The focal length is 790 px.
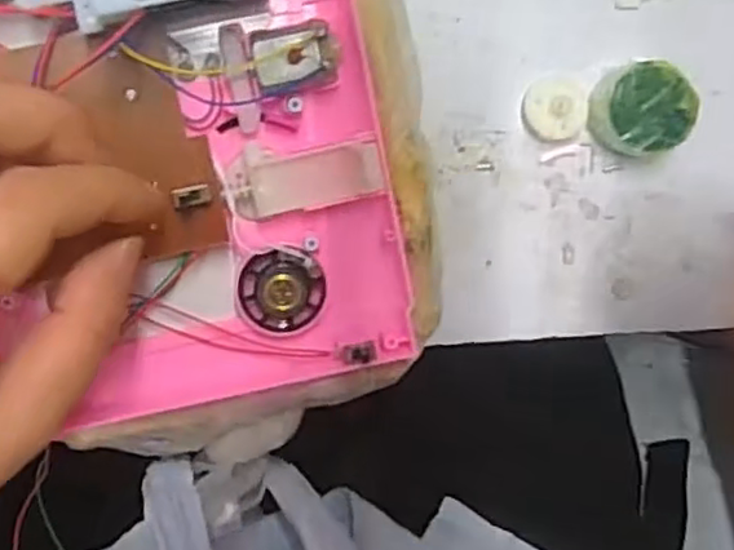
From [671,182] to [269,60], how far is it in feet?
0.540

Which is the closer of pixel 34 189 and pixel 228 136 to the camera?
pixel 34 189

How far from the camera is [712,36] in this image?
0.302 meters

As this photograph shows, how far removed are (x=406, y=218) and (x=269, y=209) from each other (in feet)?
0.144

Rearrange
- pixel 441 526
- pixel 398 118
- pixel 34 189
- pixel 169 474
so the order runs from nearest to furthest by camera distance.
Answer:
pixel 34 189, pixel 398 118, pixel 169 474, pixel 441 526

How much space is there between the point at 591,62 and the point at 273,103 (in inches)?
4.88

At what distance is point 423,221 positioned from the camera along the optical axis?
0.257 meters

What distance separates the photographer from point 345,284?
0.870ft

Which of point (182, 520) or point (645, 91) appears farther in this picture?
point (645, 91)

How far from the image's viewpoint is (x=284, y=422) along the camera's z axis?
0.278 metres

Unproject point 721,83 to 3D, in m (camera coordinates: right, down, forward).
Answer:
(0.130, -0.072, 0.306)

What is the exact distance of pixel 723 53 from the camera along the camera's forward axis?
30.4 centimetres

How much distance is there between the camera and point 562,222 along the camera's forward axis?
1.015 feet

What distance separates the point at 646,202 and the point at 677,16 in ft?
0.227

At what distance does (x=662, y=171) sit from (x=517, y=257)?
6.2cm

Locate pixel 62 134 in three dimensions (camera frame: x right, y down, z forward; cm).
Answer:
(-7.8, -3.6, 19.3)

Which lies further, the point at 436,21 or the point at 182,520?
the point at 436,21

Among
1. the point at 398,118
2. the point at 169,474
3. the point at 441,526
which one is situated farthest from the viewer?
the point at 441,526

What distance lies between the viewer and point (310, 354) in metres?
0.264

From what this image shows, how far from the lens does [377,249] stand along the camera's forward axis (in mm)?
267

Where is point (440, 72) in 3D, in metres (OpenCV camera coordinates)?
(0.027, -0.075, 0.291)

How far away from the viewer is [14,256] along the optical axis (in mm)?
172

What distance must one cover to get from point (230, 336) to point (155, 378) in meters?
0.029
